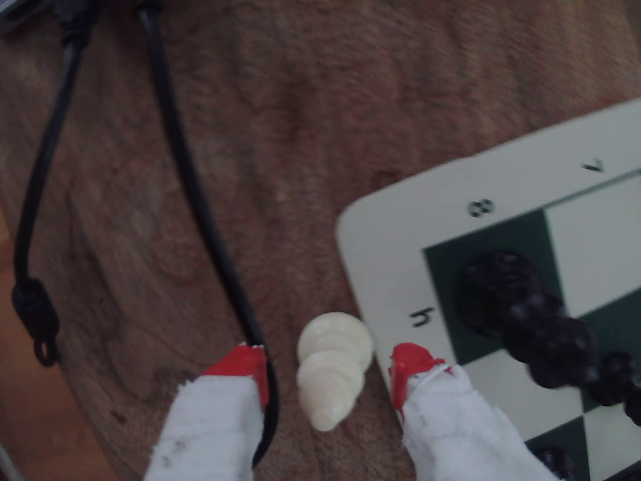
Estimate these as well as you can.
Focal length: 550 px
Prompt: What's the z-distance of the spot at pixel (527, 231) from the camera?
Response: About 14.5 cm.

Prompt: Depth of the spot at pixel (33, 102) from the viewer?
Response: About 14.1 cm.

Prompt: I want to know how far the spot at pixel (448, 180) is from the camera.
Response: About 14.2 cm.

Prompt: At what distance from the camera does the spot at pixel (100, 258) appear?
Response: About 15.1 cm.

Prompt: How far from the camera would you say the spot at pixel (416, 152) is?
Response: About 14.2 cm.

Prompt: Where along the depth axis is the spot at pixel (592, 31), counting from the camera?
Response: About 13.3 cm.

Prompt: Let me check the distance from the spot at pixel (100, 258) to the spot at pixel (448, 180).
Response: About 10.2 cm.

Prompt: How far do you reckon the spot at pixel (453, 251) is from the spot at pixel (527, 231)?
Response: About 2.2 cm.

